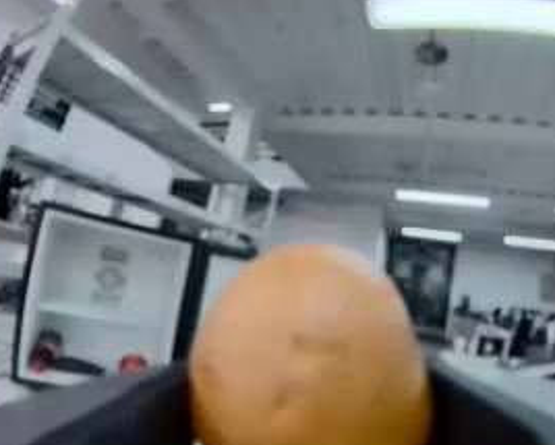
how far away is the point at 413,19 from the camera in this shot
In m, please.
around 1.28m

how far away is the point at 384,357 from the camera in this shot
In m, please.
around 0.09m

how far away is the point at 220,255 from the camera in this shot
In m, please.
around 0.86m

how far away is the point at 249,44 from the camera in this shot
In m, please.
around 2.30m

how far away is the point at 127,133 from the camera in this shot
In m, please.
around 1.94m

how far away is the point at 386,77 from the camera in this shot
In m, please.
around 2.30m

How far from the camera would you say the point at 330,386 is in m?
around 0.08m

